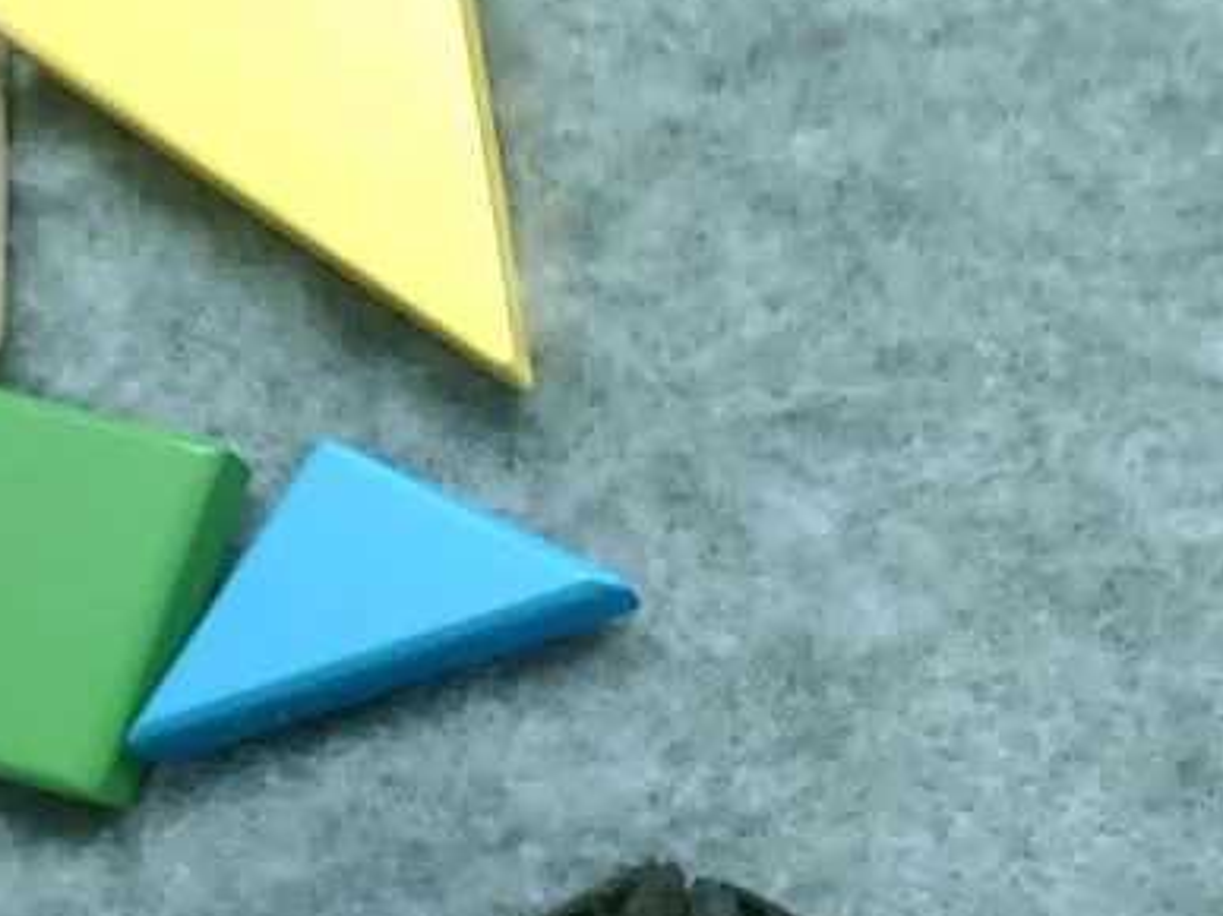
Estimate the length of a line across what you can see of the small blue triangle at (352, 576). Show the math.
Actual span ~ 2.4 cm
Opposite edges: (313, 451), (389, 689)
Span in the image = sqrt((389 - 313)**2 + (689 - 451)**2) = 250 px
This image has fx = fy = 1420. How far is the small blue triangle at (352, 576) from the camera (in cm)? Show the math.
Depth = focal length * actual span / span in the image = 1420 * 2.4 / 250 = 13.6 cm
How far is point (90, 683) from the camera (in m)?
0.13
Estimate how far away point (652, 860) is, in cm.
13.4
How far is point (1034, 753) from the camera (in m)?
0.13
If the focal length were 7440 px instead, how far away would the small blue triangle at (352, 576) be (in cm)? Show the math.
Depth = focal length * actual span / span in the image = 7440 * 2.4 / 250 = 71.4 cm
